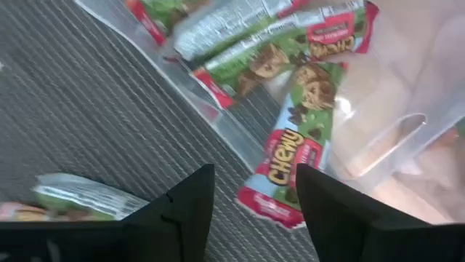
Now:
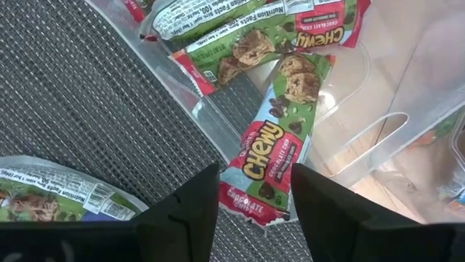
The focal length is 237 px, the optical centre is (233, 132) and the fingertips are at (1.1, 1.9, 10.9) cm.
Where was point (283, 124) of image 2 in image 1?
[302, 131]
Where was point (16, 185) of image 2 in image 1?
[55, 201]
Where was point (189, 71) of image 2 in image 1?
[209, 87]
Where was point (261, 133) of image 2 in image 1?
[282, 141]
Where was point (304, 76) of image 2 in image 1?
[319, 84]
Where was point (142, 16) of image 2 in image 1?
[163, 40]
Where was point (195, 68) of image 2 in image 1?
[214, 84]
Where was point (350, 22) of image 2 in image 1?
[360, 29]
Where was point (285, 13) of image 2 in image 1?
[296, 26]
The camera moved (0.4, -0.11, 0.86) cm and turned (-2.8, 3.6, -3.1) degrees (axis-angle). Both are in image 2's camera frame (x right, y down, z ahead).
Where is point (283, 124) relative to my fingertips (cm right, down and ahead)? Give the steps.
Same point in image 1: (302, 131)
Lens distortion: small
With the camera's turn undone = (302, 131) rotated by (2.8, -3.6, 3.1) degrees = (286, 123)
Shift in x = 286 - 283 = 3 px, too small to triangulate
Estimated depth ≈ 12.5 cm
Right of the camera = (x - centre x) × depth / focal length = (283 - 233) × 12.5 / 237 = 2.6 cm
Down from the camera = (y - centre y) × depth / focal length = (124 - 132) × 12.5 / 237 = -0.4 cm
From the fingertips = (right, down, depth) - fingertips = (2.6, -0.4, 12.5) - (1.1, 1.9, 10.9) = (1.5, -2.3, 1.6) cm
Between the fingers? no
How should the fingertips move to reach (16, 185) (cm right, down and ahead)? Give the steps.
Same point in image 1: (55, 201)
Lens distortion: small
With the camera's turn undone = (55, 201) rotated by (2.8, -3.6, 3.1) degrees = (30, 181)
Shift in x = 30 - 16 = 14 px
Pixels from centre = 30 - 233 = -203 px
Depth = (focal length × move right - pixels from centre × move ahead) / shift = (237 × 0.4 - (-203) × 0.86) / 14 = (94.8 - (-174.58)) / 14 = 269.38 / 14 = 19.2 cm
Right of the camera ≈ -17.8 cm
Down from the camera ≈ 4.3 cm
From the fingertips = (right, down, depth) - fingertips = (-17.8, 4.3, 19.2) - (1.1, 1.9, 10.9) = (-18.9, 2.4, 8.3) cm
Between the fingers? no
